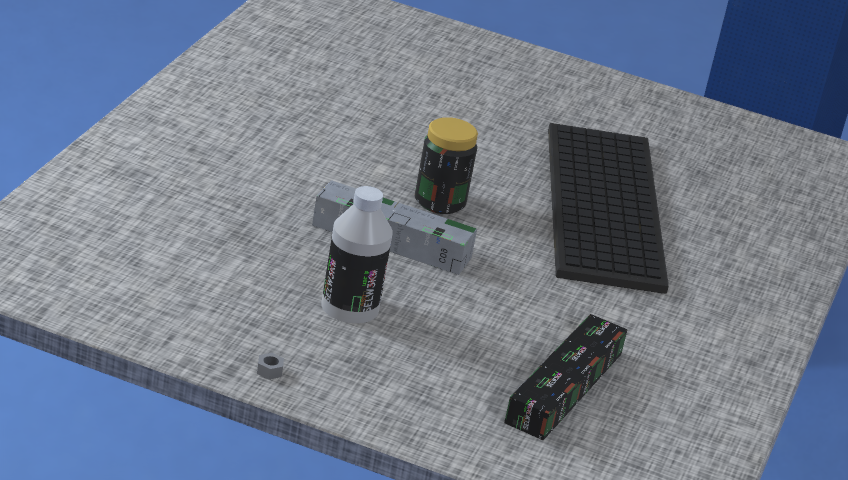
Query: I need to know: is the bottle at (358, 259) over 20 feet from the camera? True or false?
Result: false
Query: In this picture, how far from the camera is the jar at (446, 165)? Answer in a sentence.
Result: I'd say 8.0 feet.
Query: Which is the far one, the box at (565, 377) or the point at (610, 174)? Answer in a sentence.
Result: The point at (610, 174) is deeper.
Query: From this vantage point, how far off is the keyboard at (605, 209)? Answer in a sentence.
Result: Its depth is about 8.2 feet.
